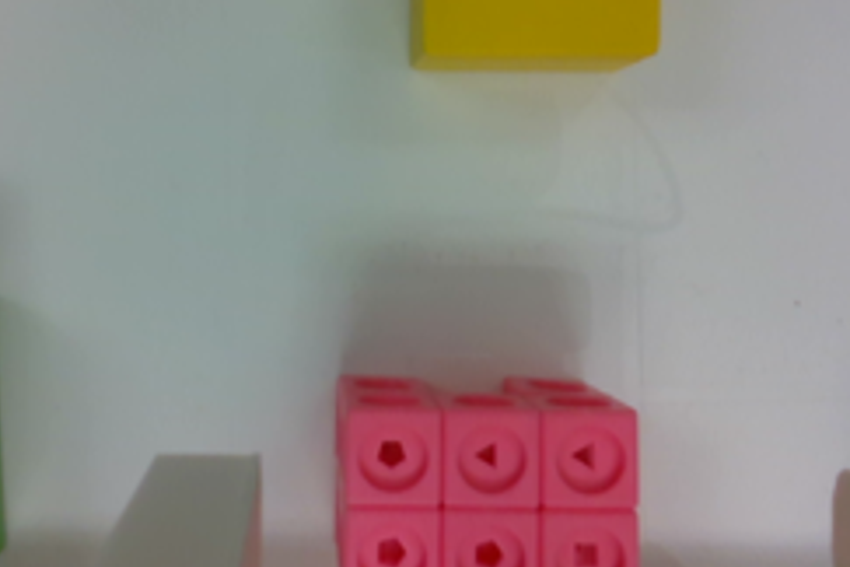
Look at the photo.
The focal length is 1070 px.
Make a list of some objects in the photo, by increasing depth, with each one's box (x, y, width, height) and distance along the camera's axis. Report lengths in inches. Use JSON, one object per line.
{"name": "pink block", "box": [535, 396, 105, 115], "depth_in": 8.5}
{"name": "pink block", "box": [441, 392, 98, 116], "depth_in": 8.5}
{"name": "pink block", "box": [336, 378, 105, 130], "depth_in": 8.6}
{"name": "pink block", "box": [500, 378, 98, 18], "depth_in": 9.5}

